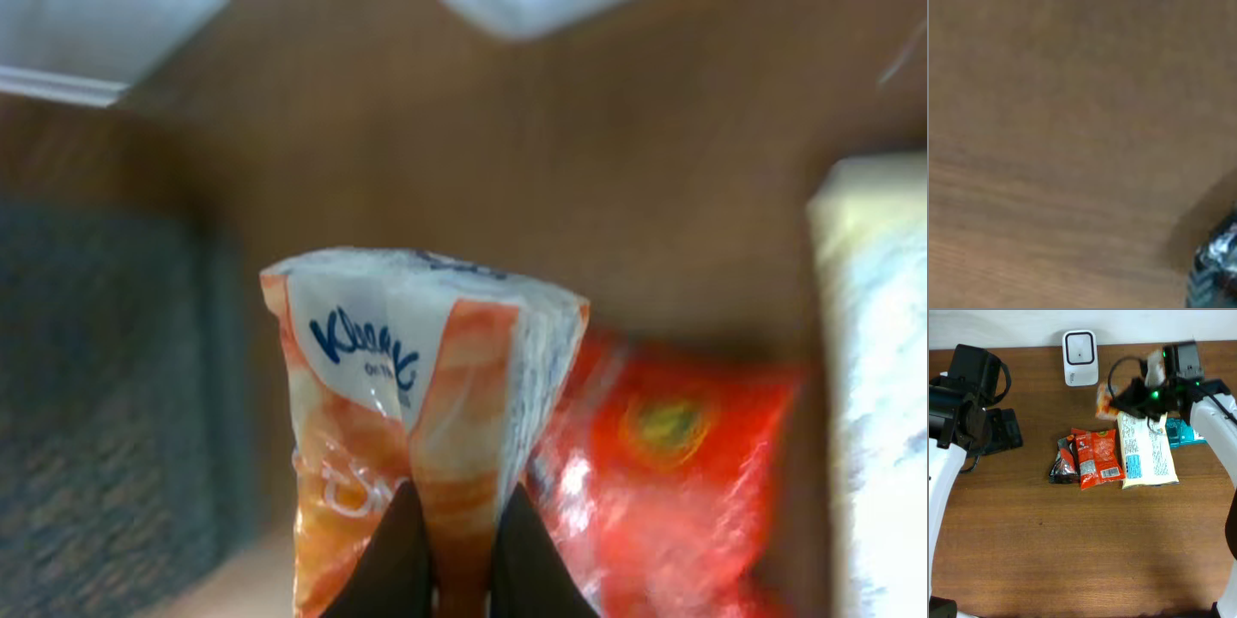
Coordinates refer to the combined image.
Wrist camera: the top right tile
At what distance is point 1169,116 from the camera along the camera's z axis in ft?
1.221

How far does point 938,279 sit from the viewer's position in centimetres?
35.4

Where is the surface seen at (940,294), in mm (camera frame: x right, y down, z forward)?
(-75, 73, 354)

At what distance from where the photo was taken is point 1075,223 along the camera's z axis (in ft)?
1.194

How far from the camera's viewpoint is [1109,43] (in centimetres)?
37.0

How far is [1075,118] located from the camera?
14.42 inches

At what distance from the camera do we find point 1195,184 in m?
0.372

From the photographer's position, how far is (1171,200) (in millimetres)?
370

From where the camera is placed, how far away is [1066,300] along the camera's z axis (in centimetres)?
36.2

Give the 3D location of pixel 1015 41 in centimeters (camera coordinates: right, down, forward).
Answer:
(-3.6, -5.7, 36.4)

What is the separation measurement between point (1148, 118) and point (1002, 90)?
76mm

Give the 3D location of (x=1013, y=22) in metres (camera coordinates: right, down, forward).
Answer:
(-0.037, -0.066, 0.365)

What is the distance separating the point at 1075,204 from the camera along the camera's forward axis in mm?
364
